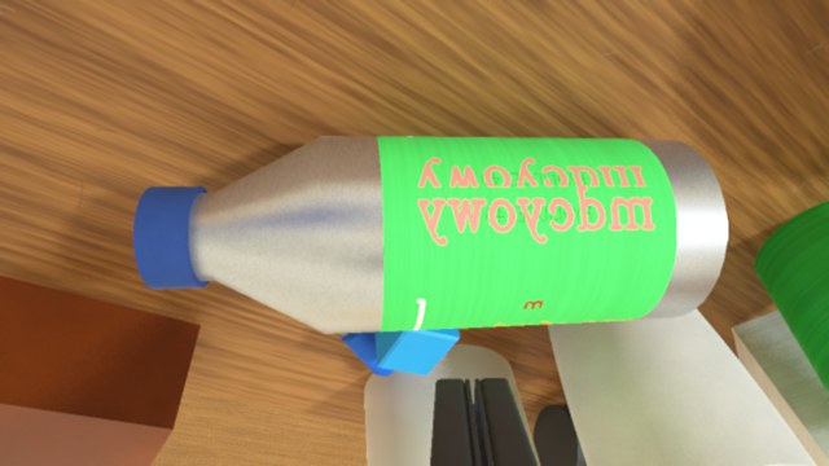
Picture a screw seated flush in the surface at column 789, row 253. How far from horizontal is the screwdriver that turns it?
8 deg.
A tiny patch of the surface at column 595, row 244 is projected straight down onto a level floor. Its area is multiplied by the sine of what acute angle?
55 deg.
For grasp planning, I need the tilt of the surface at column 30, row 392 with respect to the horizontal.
90 deg.
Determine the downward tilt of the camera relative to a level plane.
47 deg.
